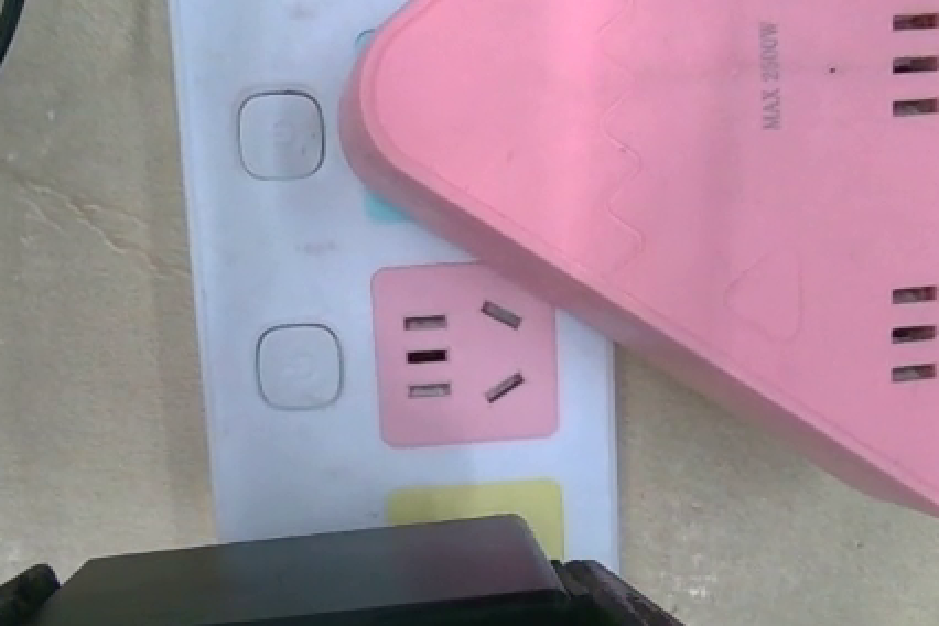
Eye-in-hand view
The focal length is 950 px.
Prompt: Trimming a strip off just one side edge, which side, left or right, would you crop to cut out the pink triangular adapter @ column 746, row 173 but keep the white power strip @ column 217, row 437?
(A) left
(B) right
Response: (B) right

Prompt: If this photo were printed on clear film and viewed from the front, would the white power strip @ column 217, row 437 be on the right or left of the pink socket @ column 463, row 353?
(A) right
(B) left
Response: (B) left

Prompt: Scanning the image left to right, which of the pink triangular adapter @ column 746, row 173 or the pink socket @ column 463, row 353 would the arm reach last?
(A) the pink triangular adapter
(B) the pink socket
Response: (A) the pink triangular adapter

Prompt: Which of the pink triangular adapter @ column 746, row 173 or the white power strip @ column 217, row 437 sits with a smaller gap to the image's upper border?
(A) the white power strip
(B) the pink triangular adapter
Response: (B) the pink triangular adapter

